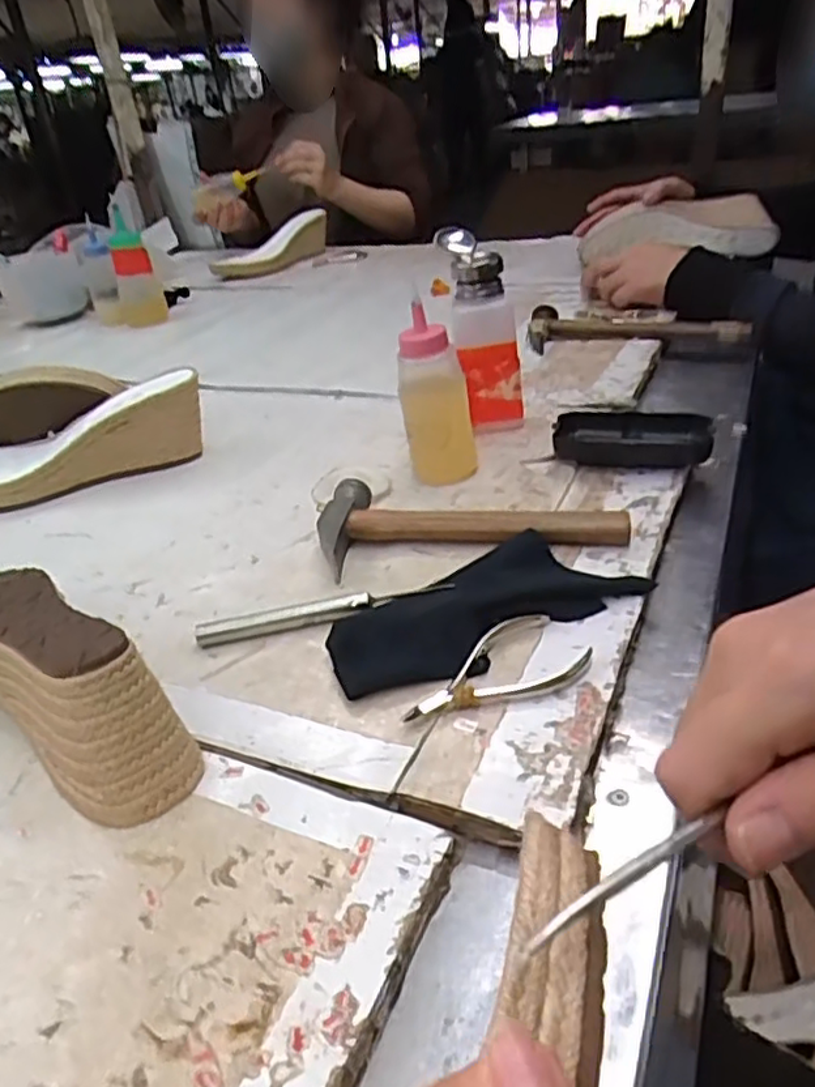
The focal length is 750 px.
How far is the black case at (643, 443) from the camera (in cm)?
57.0
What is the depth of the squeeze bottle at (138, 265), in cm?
107.8
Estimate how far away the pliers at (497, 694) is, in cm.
37.6
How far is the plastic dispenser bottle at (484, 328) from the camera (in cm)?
61.7
